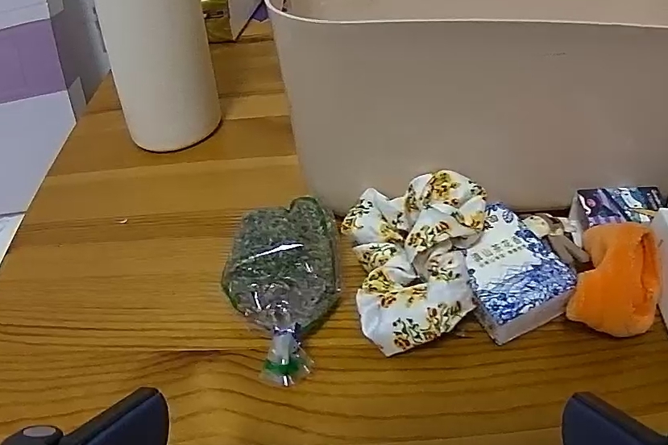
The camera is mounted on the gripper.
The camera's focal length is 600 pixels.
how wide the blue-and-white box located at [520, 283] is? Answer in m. 0.05 m
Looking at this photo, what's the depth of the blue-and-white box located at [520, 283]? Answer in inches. 10 in
